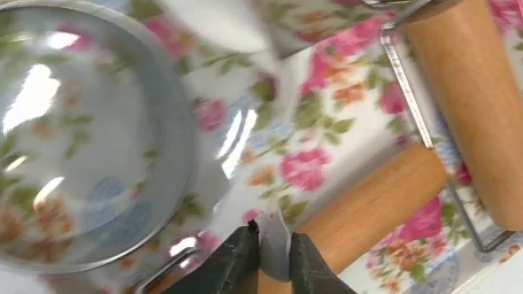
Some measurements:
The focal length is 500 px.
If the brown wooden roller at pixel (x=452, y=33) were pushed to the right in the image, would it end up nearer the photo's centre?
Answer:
no
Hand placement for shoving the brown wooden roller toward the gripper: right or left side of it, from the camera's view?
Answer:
right
